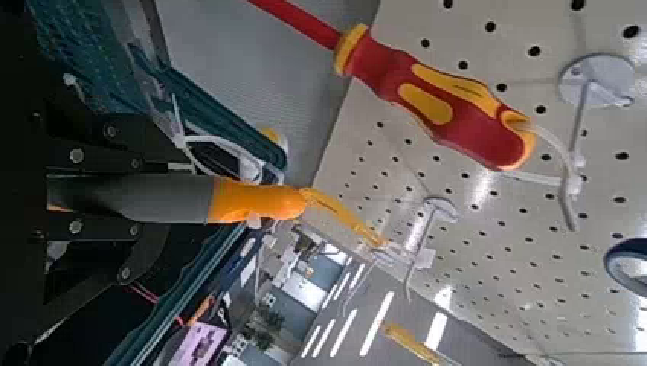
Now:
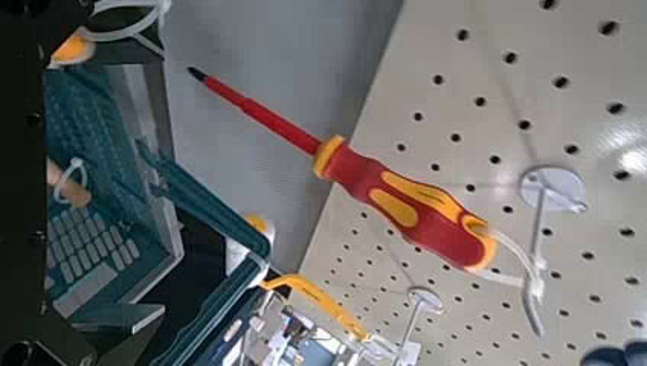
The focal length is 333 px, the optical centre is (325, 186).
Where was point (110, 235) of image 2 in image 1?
hidden
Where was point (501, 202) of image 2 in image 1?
[535, 101]
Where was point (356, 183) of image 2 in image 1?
[382, 79]
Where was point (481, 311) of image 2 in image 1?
[497, 218]
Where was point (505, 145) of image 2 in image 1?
[549, 33]
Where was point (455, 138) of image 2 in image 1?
[490, 27]
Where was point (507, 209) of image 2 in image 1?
[540, 109]
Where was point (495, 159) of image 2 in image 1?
[534, 51]
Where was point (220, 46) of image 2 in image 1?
out of view
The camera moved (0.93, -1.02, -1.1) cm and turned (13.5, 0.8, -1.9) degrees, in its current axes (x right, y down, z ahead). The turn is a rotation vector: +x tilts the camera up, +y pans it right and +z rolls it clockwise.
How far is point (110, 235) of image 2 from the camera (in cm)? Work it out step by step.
Same point in image 1: hidden, so can't triangulate
Estimated depth ≈ 36.6 cm
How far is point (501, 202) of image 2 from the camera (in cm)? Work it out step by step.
Same point in image 1: (535, 101)
Lens distortion: small
Without the rotation = (535, 101) rotated by (-13.5, -0.8, 1.9) degrees = (524, 188)
Parallax in x = 524 − 501 = 23 px
Pixels from centre = 524 − 325 = 199 px
Depth = (focal length × move right − pixels from centre × move ahead) ÷ parallax = (333 × 0.93 − 199 × (-1.1)) ÷ 23 = (309.69 − (-218.9)) ÷ 23 = 528.59 ÷ 23 = 23.0 cm
